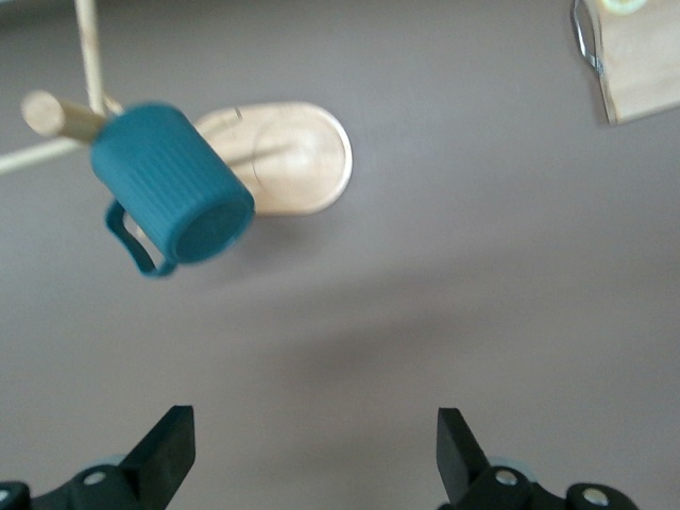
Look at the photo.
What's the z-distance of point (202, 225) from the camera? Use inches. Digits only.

11.3

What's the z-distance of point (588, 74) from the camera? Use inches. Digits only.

19.8

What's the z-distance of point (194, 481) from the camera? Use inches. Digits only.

23.2

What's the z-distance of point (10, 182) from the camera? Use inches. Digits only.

21.4

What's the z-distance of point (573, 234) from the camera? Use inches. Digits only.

20.8

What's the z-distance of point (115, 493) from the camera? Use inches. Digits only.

3.8

